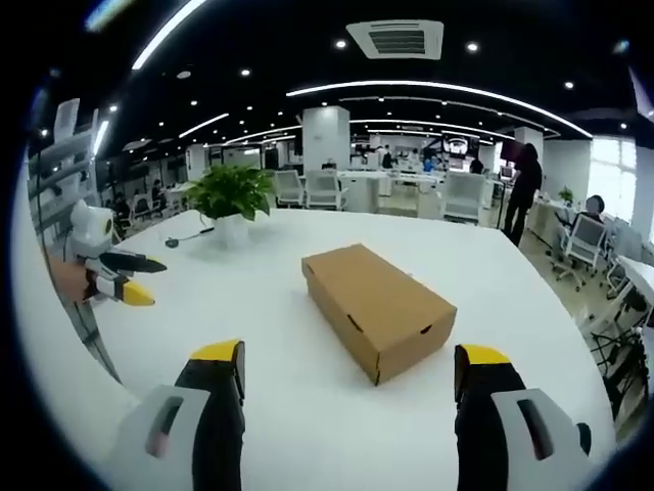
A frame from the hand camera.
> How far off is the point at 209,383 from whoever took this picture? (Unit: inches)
2.5
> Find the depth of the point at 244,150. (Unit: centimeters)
500.1
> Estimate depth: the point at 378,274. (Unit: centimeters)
36.7
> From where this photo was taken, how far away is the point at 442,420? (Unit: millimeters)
209
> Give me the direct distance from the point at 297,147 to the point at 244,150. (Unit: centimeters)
150.4
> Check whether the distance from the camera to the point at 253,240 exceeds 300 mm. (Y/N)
Y.
